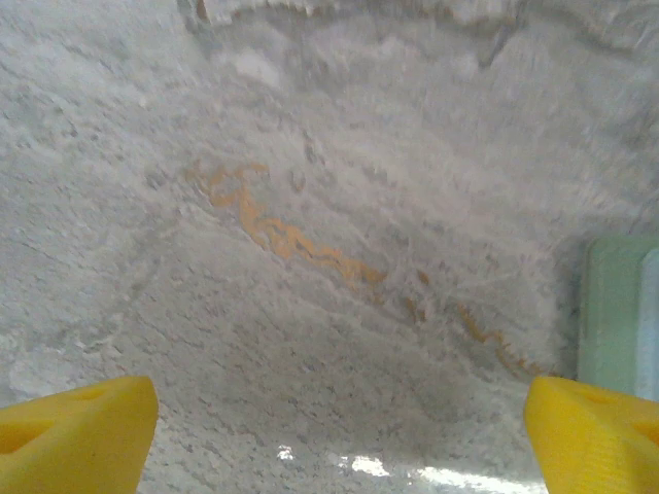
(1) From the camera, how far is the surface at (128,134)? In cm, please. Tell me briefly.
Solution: Around 13.4 cm.
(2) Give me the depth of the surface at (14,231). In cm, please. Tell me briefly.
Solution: Looks like 14.0 cm.
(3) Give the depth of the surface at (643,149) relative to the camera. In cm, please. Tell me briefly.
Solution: Depth: 10.8 cm.
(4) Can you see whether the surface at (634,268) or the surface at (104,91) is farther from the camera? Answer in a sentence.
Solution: The surface at (104,91) is farther.
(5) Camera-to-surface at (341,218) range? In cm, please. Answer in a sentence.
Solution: I'd say 12.1 cm.
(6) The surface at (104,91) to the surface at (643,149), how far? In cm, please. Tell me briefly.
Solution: Close to 16.6 cm.
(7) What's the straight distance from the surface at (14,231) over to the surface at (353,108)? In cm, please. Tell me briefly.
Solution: Somewhere around 12.5 cm.
